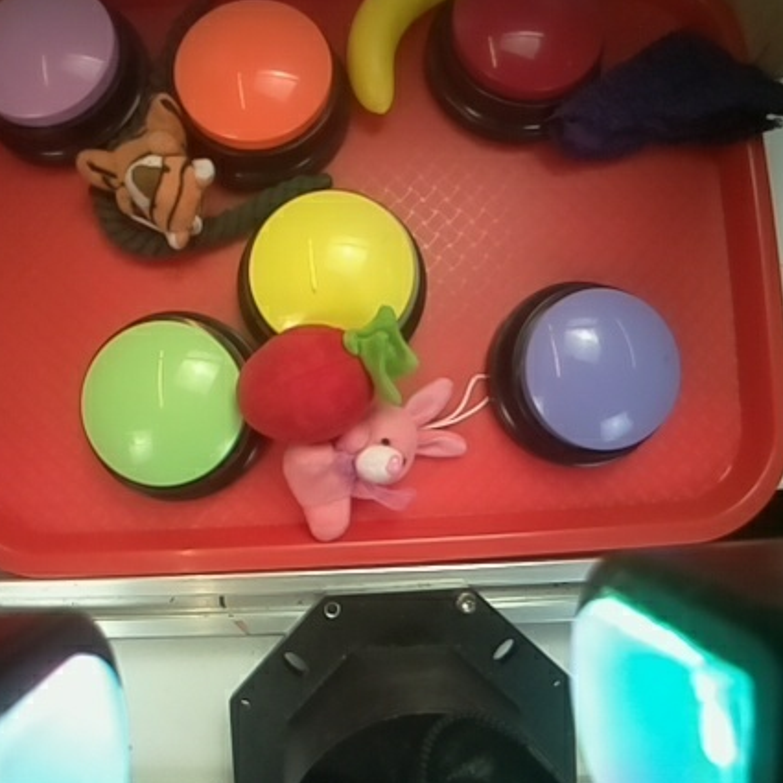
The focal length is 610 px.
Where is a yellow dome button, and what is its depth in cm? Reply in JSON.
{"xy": [334, 258], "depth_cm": 25.3}
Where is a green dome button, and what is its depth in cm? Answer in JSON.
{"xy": [163, 402], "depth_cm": 25.1}
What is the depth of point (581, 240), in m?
0.30
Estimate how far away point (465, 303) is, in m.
0.30
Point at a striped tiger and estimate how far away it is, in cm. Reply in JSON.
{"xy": [150, 177], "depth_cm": 25.5}
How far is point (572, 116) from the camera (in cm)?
28.4
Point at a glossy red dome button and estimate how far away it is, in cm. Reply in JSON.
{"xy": [529, 37], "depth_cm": 27.3}
